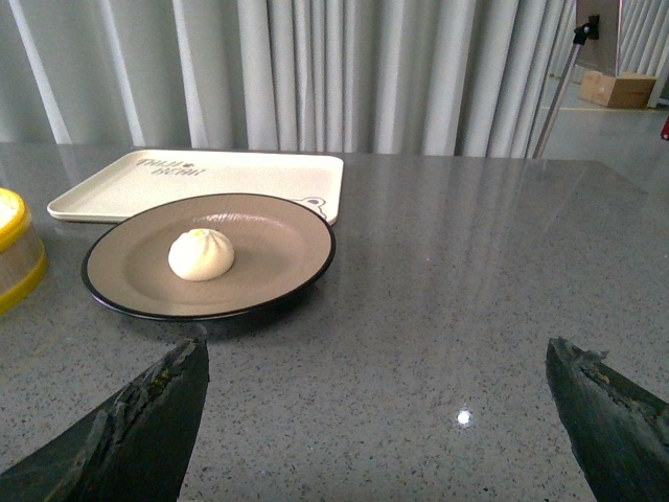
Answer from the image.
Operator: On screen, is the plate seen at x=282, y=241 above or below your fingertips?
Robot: above
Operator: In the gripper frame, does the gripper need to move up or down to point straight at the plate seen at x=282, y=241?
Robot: down
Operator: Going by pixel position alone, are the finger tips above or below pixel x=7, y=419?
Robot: above
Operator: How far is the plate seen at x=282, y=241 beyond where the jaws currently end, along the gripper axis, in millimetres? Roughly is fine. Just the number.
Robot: 308
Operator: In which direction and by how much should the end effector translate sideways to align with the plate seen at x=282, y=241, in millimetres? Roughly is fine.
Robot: 63 to the left
